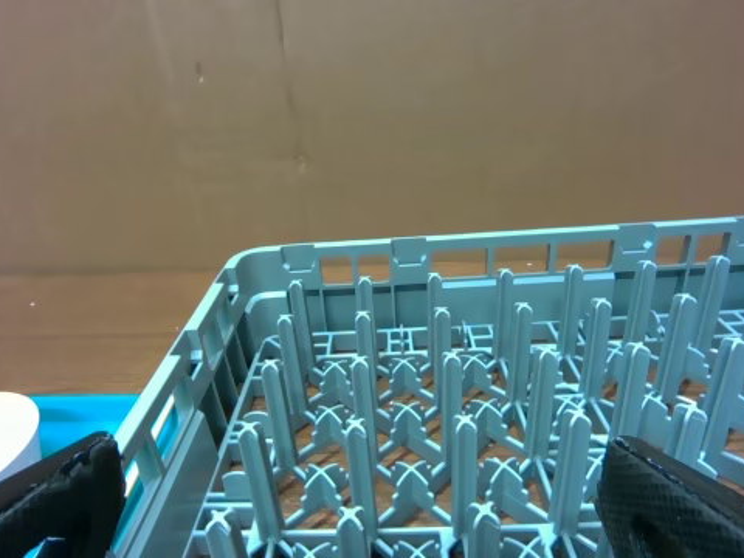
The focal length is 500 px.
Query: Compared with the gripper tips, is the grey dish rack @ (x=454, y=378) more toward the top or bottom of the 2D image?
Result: top
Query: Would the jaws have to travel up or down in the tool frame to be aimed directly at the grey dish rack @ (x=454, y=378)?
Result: down
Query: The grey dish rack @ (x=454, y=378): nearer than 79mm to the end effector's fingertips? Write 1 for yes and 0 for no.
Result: 0
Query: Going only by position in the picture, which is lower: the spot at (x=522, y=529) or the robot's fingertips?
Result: the spot at (x=522, y=529)
